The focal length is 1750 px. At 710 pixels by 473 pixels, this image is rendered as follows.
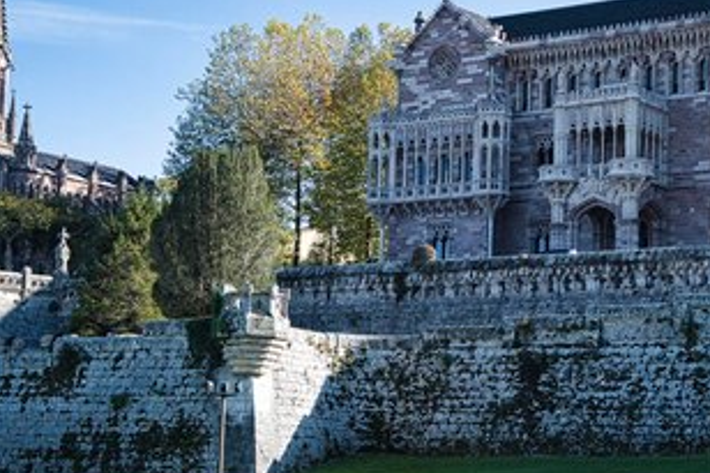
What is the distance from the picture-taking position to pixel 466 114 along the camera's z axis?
7448cm

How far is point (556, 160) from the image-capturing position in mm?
70820

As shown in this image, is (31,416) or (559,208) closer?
(31,416)

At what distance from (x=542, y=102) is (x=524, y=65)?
1.96 meters

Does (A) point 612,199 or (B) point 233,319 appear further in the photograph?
(A) point 612,199

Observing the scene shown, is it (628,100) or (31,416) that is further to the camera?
(628,100)

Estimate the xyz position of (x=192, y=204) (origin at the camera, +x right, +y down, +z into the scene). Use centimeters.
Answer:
(-604, -120, 6505)

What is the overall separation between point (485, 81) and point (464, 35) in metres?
2.36

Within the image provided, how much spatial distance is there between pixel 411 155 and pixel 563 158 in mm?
7749

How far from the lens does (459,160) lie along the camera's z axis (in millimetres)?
74575

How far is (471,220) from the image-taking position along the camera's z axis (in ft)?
244

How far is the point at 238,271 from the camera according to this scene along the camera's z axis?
63.8 metres

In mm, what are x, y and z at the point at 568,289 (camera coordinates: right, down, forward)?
(6374, 1585, 52141)

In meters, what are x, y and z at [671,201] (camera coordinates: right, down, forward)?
(12.70, -1.38, 69.76)

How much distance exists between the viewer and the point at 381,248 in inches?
3022

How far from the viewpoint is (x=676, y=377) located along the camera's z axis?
40738 millimetres

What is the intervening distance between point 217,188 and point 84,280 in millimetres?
13186

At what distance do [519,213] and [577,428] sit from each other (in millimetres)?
33147

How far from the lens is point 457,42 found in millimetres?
76118

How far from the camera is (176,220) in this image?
214ft

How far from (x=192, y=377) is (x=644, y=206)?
31.7 metres
